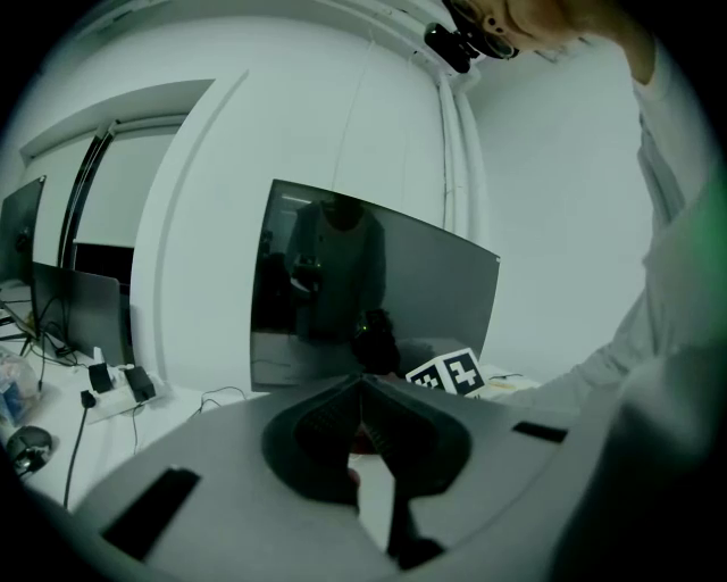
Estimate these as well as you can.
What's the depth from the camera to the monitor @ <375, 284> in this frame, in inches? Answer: 12.3
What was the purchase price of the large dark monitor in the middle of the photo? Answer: The photo cannot tell.
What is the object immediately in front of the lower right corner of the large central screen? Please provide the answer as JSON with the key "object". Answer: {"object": "white cube with black-and-white square markers"}
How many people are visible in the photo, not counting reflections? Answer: There is one person visible.
